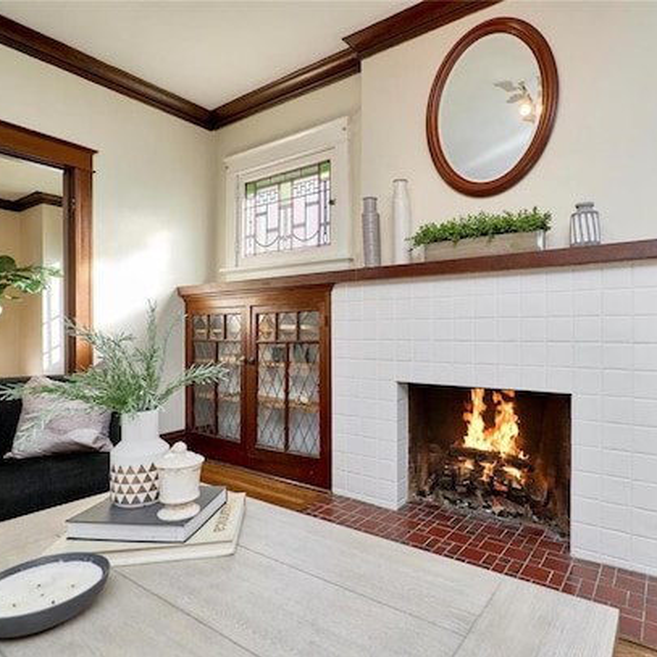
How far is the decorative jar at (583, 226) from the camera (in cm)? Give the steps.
Edge pixels: (585, 201), (585, 245)
Real size ~ 19.6 cm
Size in pixels = 245 - 201 = 44 px
Focal length ~ 460 px
Distance = focal length * real size / size in pixels = 460 * 19.6 / 44 = 204.9 cm
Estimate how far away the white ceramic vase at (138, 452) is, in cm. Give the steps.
Edge pixels: (148, 410), (126, 508)
Real size ~ 25.0 cm
Size in pixels = sqrt((148 - 126)**2 + (508 - 410)**2) = 100 px
Distance = focal length * real size / size in pixels = 460 * 25.0 / 100 = 115.0 cm
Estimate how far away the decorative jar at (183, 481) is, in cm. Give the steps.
Edge pixels: (181, 441), (174, 521)
Real size ~ 19.4 cm
Size in pixels = sqrt((181 - 174)**2 + (521 - 441)**2) = 80 px
Distance = focal length * real size / size in pixels = 460 * 19.4 / 80 = 111.5 cm
